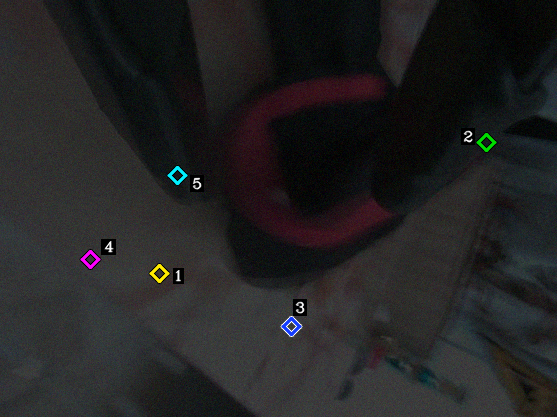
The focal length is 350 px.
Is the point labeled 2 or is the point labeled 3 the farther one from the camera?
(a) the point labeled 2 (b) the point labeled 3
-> (b)
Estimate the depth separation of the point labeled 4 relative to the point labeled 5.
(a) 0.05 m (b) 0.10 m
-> (a)
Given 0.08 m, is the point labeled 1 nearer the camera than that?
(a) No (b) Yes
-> (a)
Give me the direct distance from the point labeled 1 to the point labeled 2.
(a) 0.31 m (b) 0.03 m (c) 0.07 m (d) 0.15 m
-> (d)
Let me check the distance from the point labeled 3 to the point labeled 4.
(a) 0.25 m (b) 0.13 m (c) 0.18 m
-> (a)
